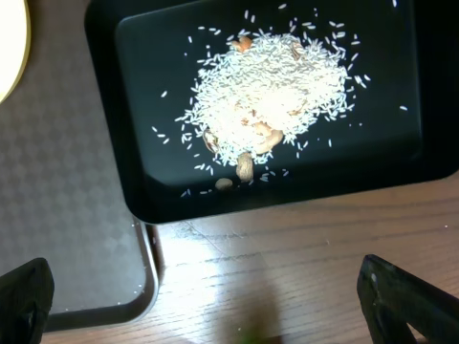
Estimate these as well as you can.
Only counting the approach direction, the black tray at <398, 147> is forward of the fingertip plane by 18.5 centimetres.
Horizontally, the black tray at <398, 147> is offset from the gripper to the right.
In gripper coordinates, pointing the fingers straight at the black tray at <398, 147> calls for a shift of 17.4 centimetres to the right and 2.3 centimetres down.
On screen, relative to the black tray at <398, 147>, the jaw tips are lower.
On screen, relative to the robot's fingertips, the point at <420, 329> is lower.
